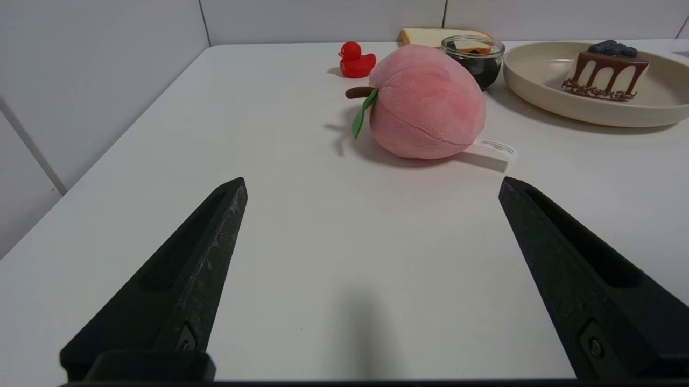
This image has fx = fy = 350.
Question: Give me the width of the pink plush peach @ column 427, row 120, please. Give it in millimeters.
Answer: 96 mm

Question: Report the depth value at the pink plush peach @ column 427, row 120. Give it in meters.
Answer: 0.281 m

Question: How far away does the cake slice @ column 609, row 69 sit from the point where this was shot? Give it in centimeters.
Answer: 38.5 cm

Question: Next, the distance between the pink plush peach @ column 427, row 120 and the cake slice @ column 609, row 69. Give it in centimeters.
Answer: 26.5 cm

